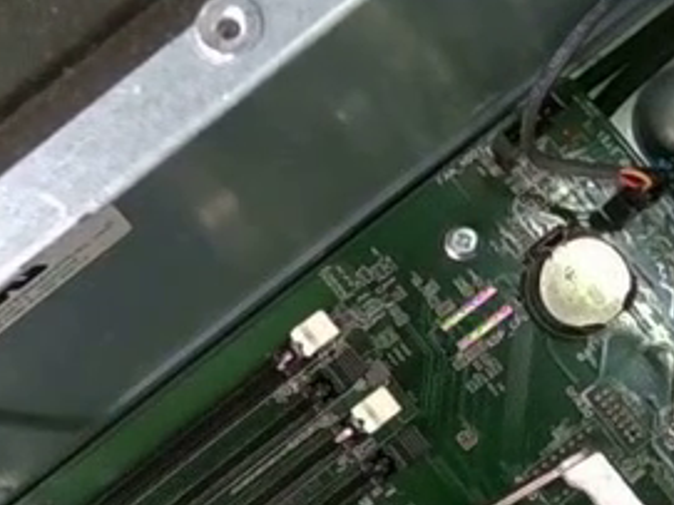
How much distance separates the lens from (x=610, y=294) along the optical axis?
0.721 feet

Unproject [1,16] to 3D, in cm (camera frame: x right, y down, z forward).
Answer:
(-2.5, -1.7, 7.5)

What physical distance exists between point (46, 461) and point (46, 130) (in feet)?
0.501

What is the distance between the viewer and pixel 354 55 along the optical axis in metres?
0.124

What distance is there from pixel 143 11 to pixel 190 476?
0.154 metres

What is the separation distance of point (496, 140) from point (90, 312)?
0.384 ft

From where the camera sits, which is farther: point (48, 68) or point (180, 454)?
point (180, 454)

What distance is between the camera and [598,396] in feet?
0.723

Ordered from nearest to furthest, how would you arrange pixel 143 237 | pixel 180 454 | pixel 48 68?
pixel 48 68, pixel 143 237, pixel 180 454

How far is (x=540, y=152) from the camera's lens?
22.3 cm

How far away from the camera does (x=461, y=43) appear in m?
0.157

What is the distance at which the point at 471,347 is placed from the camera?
22.2 centimetres

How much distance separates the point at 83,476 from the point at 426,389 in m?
0.079

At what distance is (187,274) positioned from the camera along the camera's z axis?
161mm

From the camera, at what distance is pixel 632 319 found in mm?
224

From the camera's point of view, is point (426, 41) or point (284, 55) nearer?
point (284, 55)

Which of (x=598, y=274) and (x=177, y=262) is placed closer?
(x=177, y=262)

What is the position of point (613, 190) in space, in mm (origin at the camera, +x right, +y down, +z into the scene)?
(61, -13, 229)

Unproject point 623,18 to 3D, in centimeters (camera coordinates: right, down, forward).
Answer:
(6.4, -5.2, 23.6)

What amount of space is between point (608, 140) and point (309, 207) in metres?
0.083

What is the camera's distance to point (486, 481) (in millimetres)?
216

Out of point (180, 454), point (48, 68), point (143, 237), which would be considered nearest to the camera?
point (48, 68)

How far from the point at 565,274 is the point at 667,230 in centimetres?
2.7
